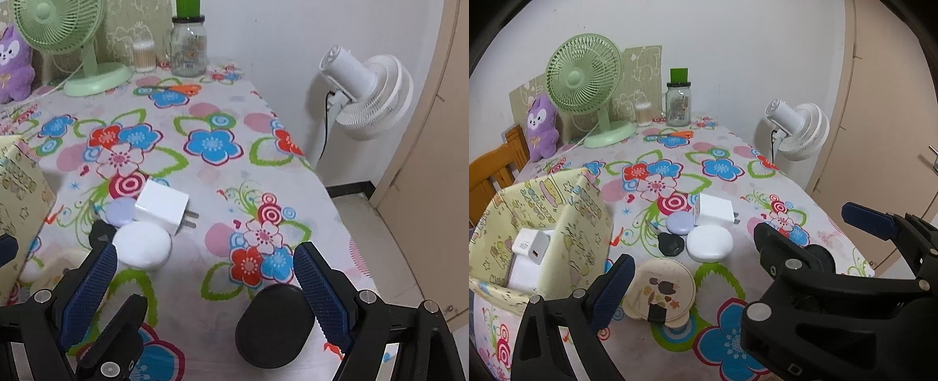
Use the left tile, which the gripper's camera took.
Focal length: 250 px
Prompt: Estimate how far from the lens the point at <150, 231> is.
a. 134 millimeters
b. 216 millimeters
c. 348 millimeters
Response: b.

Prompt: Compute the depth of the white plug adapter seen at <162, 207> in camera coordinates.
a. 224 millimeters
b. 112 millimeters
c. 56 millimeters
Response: a.

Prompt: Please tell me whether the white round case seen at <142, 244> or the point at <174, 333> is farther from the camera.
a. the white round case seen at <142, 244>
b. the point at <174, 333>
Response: a.

